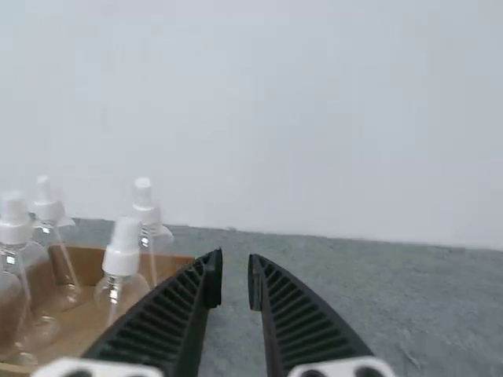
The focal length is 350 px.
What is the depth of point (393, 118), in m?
0.463
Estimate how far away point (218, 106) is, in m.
0.461
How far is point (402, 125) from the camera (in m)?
0.466
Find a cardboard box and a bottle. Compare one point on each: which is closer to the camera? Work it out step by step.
Cardboard box: pixel (81, 330), depth ≈ 34.1 cm
Bottle: pixel (122, 286), depth ≈ 25.7 cm
Depths: 25.7 < 34.1
Closer to the camera: bottle
